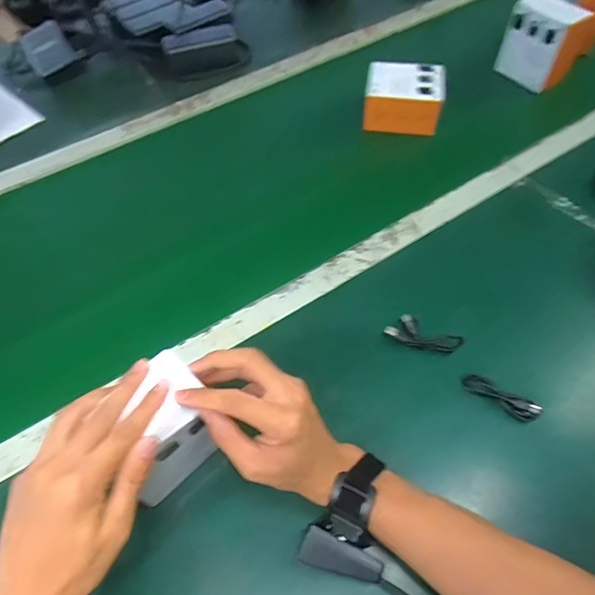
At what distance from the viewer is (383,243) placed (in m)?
0.59

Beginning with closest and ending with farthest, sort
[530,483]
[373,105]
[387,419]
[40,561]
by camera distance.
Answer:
1. [40,561]
2. [530,483]
3. [387,419]
4. [373,105]

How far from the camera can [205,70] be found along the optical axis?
82.3 centimetres

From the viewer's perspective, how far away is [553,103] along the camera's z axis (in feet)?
2.66

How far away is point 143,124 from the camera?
78.3cm

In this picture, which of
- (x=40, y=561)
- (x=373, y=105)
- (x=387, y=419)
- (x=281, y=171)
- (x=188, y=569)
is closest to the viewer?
(x=40, y=561)

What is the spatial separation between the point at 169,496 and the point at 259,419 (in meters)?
0.16

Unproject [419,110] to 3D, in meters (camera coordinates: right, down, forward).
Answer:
(0.190, -0.292, 0.700)

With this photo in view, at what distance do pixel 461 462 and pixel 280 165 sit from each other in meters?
0.85

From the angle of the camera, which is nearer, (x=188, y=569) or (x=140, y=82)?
(x=188, y=569)

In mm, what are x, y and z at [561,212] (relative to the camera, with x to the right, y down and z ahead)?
(354, -114, 600)

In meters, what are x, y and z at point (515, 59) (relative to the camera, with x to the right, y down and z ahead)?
(0.384, -0.419, 0.788)

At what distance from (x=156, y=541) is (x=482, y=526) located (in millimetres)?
286

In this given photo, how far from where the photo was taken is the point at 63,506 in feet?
1.00

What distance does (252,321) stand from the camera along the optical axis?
541 mm

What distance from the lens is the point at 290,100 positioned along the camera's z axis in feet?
3.35

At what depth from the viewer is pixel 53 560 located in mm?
296

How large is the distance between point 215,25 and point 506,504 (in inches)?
34.85

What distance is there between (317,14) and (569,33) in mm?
502

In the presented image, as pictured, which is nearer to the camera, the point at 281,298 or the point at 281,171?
the point at 281,298

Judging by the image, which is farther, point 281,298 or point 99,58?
point 99,58

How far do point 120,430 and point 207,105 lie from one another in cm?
64.2

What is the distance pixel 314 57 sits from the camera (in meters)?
0.87
